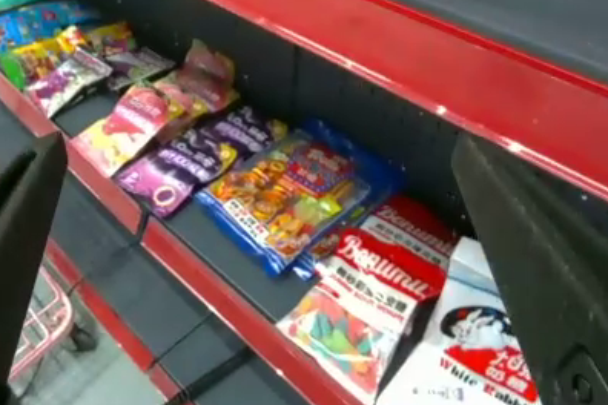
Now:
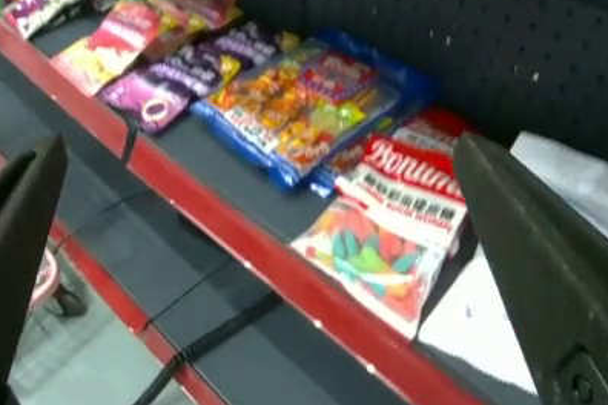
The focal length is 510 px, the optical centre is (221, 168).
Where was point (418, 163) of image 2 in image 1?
[380, 259]
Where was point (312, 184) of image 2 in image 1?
[295, 268]
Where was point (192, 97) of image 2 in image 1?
[196, 185]
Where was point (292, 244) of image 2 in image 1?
[278, 324]
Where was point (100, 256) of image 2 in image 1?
[110, 298]
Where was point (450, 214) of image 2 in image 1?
[403, 306]
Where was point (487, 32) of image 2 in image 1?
[441, 141]
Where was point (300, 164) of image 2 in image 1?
[285, 255]
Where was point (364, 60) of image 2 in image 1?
[342, 153]
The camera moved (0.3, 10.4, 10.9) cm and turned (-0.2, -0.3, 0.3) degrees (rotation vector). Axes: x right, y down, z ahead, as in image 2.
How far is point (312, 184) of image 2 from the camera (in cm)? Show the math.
Same point in image 1: (295, 268)
Lens distortion: small
Without the rotation = (295, 268) rotated by (0.2, 0.3, -0.3) degrees = (298, 266)
Parallax in y = 266 − 184 = 82 px
Pixels from centre = 266 − 168 = 98 px
Depth = (focal length × move down − pixels from centre × move ahead) / parallax = (510 × 10.4 − 98 × 10.9) / 82 = (5304 − 1068.2) / 82 = 4235.8 / 82 = 51.7 cm
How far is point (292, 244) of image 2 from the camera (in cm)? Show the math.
Same point in image 1: (278, 324)
Lens distortion: small
Without the rotation = (278, 324) rotated by (0.2, 0.3, -0.3) degrees = (281, 322)
Parallax in y = 322 − 244 = 78 px
Pixels from centre = 322 − 168 = 154 px
Depth = (focal length × move down − pixels from centre × move ahead) / parallax = (510 × 10.4 − 154 × 10.9) / 78 = (5304 − 1678.6) / 78 = 3625.4 / 78 = 46.5 cm
